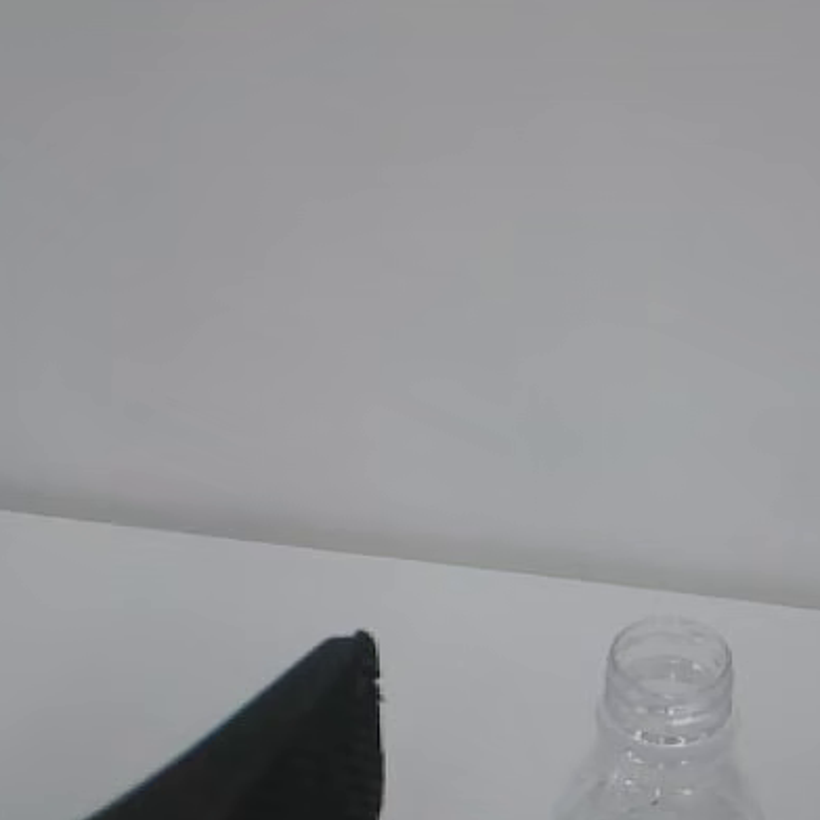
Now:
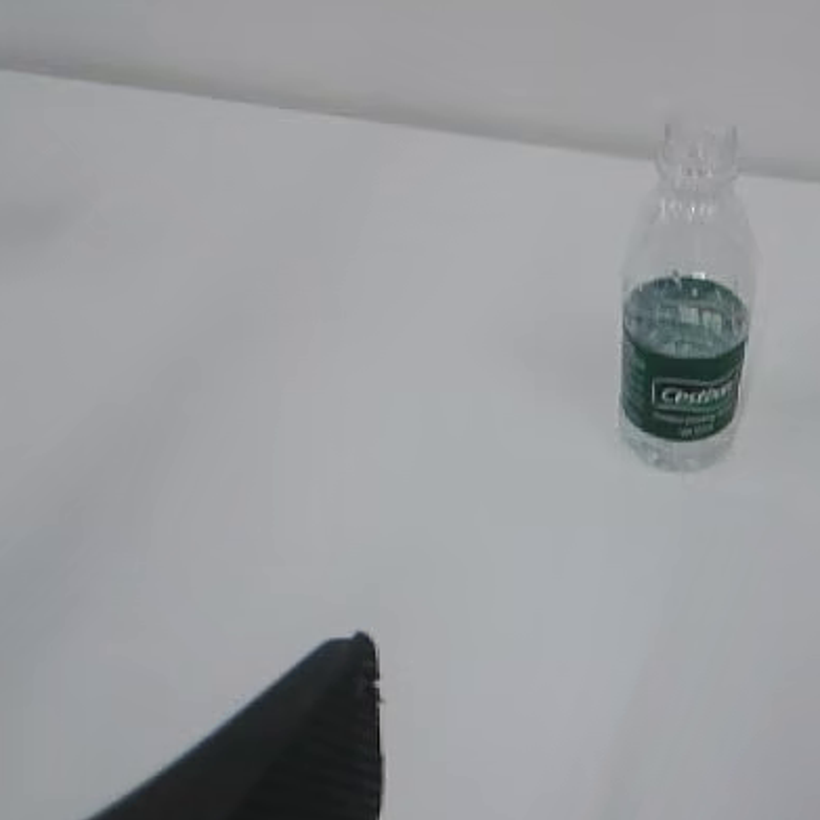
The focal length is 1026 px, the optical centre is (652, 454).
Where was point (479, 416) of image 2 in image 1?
out of view
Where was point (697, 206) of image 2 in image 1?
[668, 776]
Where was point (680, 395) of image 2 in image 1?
out of view
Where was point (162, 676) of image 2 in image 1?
out of view
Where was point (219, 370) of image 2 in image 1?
out of view
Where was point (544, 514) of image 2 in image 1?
out of view
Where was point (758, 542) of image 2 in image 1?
out of view
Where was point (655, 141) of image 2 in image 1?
[590, 560]
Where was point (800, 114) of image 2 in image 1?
[775, 524]
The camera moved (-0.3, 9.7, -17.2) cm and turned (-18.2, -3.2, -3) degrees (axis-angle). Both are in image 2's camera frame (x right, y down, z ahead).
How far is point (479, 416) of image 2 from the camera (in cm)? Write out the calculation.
In image 1: out of view, so can't triangulate
Estimated depth ≈ 52.7 cm
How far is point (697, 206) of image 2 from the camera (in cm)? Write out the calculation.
In image 1: (668, 776)
Lens distortion: small
Without the rotation = (668, 776) rotated by (18.2, 3.2, 3) degrees = (716, 442)
Shift in y = 442 - 206 = 236 px
Pixels from centre = 442 - 454 = -12 px
Depth = (focal length · move down - pixels from centre · move ahead) / shift = (1026 · 9.7 - (-12) · (-17.2)) / 236 = (9952.2 - 206.4) / 236 = 9745.8 / 236 = 41.3 cm
